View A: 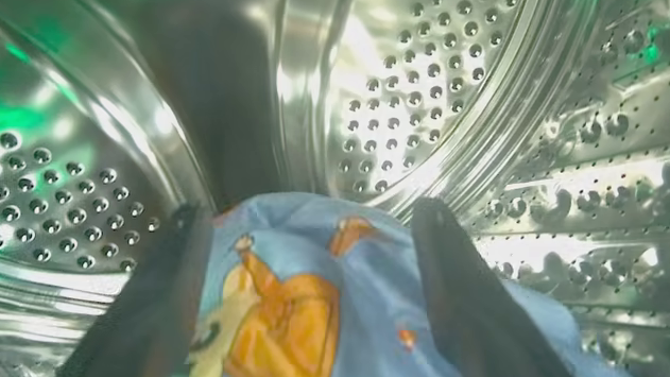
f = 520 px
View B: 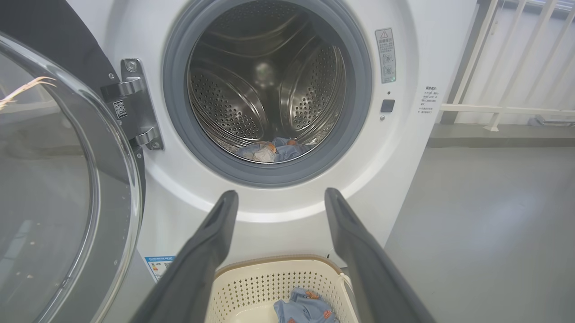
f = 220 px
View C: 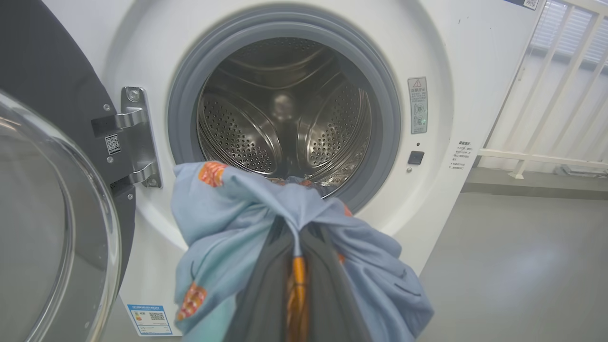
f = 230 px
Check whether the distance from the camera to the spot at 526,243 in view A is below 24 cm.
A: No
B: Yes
A
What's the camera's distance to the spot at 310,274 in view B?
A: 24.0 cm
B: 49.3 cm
B
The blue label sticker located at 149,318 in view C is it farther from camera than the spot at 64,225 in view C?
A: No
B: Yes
B
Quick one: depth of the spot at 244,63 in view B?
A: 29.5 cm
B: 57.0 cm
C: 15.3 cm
B
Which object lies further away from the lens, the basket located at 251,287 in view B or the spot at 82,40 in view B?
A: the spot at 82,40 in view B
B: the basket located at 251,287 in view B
B
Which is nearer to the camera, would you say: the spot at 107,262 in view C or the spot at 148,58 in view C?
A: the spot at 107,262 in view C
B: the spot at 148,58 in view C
A
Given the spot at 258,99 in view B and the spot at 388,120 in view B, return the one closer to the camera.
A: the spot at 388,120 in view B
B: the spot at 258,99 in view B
A
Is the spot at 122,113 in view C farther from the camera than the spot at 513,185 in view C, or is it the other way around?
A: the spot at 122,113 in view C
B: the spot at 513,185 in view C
B
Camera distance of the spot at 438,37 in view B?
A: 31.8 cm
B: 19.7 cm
A
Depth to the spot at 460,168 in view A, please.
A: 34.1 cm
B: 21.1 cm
A
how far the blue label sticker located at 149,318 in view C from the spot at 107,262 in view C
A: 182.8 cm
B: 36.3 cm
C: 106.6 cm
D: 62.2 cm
B
